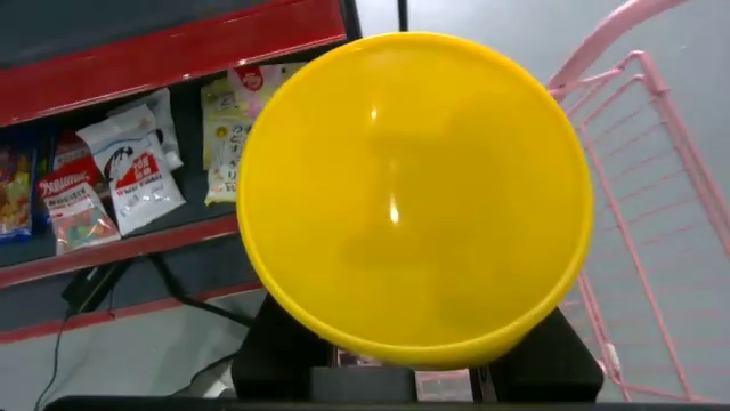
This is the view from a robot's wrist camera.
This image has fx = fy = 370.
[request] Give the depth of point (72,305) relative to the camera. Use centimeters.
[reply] 109.9 cm
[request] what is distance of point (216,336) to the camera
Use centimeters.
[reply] 115.6 cm
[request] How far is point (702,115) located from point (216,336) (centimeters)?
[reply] 168.1 cm
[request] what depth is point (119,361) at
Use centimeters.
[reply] 118.2 cm
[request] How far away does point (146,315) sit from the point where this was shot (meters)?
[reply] 1.189 m
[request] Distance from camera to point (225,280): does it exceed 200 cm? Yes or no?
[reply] No
